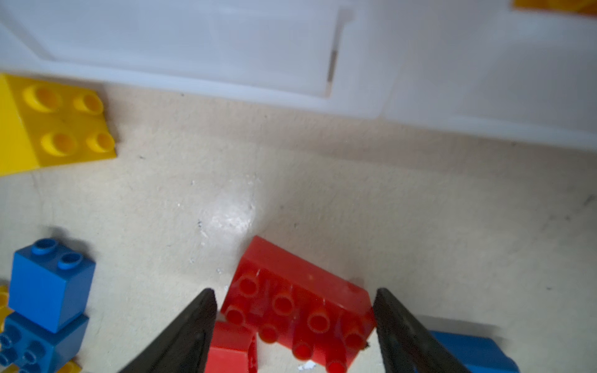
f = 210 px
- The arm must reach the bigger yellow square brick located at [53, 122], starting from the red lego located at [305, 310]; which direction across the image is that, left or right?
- left
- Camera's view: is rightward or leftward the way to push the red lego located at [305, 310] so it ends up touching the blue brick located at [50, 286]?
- leftward
